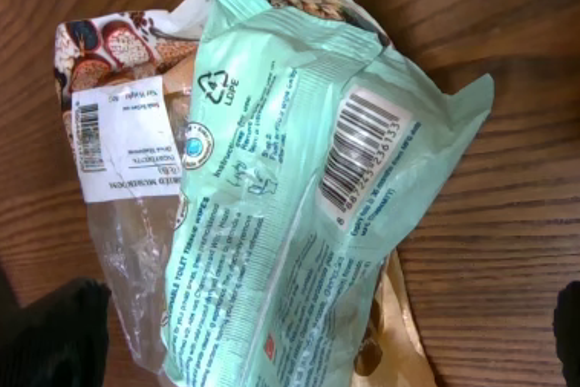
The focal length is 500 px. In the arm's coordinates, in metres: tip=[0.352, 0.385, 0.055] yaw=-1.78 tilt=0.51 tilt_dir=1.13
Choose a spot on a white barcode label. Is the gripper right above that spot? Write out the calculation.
White barcode label: at (374, 120)
Spot straight below the gripper: (385, 255)
Offset right in the picture ≈ -0.006 m
Offset up in the picture ≈ 0.029 m
Picture right, in the arm's axes = (cos(yaw), sin(yaw)) = (cos(-1.78), sin(-1.78)) = (-0.208, -0.978)
Picture up, in the arm's axes = (-sin(yaw), cos(yaw)) = (0.978, -0.208)
Move = offset right * picture right + offset up * picture up = -0.006 * (-0.208, -0.978) + 0.029 * (0.978, -0.208) = (0.030, 0.000) m
Goal = tip + move = (0.352, 0.385) + (0.030, 0.000) = (0.382, 0.385) m
Distance to move = sqrt(0.030^2 + 0.000^2) = 0.030 m
Lined up (within 0.02 m)? 0.030 >= 0.02, so no
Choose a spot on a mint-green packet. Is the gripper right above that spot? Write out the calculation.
Mint-green packet: at (329, 135)
Spot straight below the gripper: (385, 255)
Offset right in the picture ≈ -0.017 m
Offset up in the picture ≈ 0.024 m
Picture right, in the arm's axes = (cos(yaw), sin(yaw)) = (cos(-1.78), sin(-1.78)) = (-0.208, -0.978)
Picture up, in the arm's axes = (-sin(yaw), cos(yaw)) = (0.978, -0.208)
Move = offset right * picture right + offset up * picture up = -0.017 * (-0.208, -0.978) + 0.024 * (0.978, -0.208) = (0.027, 0.012) m
Goal = tip + move = (0.352, 0.385) + (0.027, 0.012) = (0.379, 0.397) m
Distance to move = sqrt(0.027^2 + 0.012^2) = 0.030 m
Lined up (within 0.02 m)? 0.030 >= 0.02, so no
